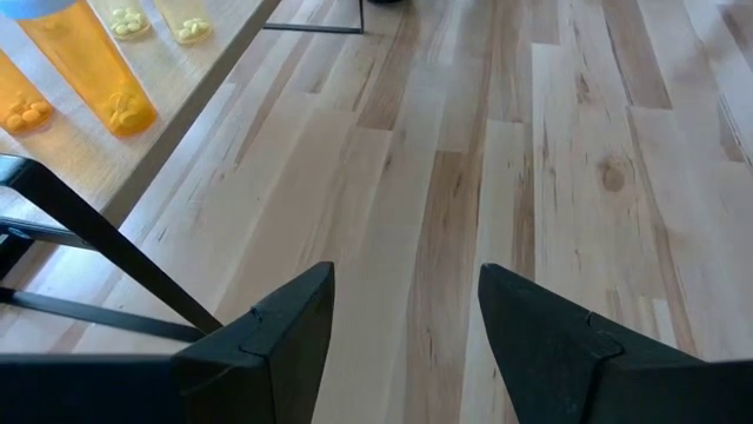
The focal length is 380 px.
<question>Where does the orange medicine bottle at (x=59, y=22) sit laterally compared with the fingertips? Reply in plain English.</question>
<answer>To line the gripper up with the orange medicine bottle at (x=59, y=22), it needs to move 0.131 m left.</answer>
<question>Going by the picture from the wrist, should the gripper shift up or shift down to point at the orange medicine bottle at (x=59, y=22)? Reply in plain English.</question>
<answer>In image space, the end effector points at the orange medicine bottle at (x=59, y=22) after moving up.</answer>
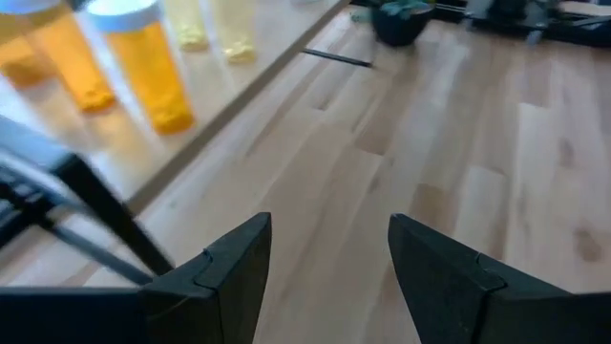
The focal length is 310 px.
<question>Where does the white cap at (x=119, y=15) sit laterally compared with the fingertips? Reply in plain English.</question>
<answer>To line the gripper up with the white cap at (x=119, y=15), it needs to move 0.090 m left.</answer>
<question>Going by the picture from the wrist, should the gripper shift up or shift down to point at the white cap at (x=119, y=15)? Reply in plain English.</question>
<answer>In image space, the end effector points at the white cap at (x=119, y=15) after moving up.</answer>
